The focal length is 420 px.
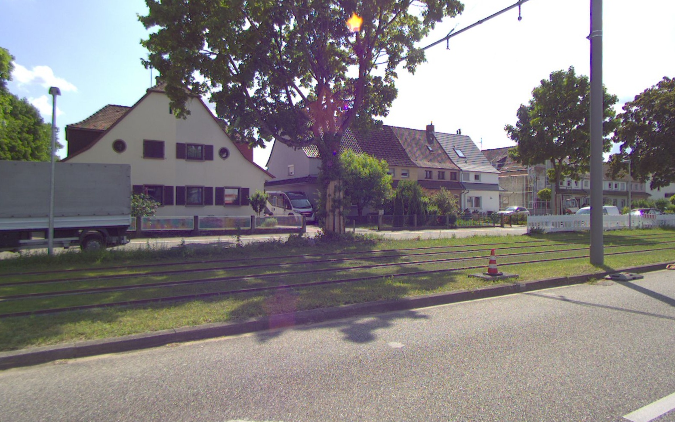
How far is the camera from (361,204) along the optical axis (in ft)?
132

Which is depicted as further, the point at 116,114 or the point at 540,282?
the point at 116,114

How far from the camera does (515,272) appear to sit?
9.10 m

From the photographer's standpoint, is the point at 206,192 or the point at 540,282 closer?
the point at 540,282

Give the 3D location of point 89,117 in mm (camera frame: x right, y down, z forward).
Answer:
(-16111, -5814, 26780)

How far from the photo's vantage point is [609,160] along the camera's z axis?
39287mm

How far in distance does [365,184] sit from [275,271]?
26.1 metres

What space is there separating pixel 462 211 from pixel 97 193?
3236cm

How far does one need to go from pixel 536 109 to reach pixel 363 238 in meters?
17.9

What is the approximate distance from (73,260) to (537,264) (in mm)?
11725

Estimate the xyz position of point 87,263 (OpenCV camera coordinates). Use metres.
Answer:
(-6.40, 1.28, 10.63)

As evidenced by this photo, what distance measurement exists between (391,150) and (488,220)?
522 inches

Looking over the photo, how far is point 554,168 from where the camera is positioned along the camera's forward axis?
89.8 ft

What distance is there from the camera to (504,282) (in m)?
8.15

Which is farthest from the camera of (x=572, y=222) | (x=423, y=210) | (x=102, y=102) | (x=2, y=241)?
(x=423, y=210)

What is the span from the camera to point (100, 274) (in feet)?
29.7

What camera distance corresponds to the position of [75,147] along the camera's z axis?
2559 cm

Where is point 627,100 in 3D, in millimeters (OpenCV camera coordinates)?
(25193, -9315, 37678)

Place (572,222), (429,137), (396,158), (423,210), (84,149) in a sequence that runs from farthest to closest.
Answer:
(429,137)
(396,158)
(423,210)
(572,222)
(84,149)

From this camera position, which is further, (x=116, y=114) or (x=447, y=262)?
(x=116, y=114)

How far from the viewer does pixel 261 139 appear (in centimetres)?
2284

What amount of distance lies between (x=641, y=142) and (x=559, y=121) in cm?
1558

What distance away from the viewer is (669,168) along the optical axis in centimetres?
3701
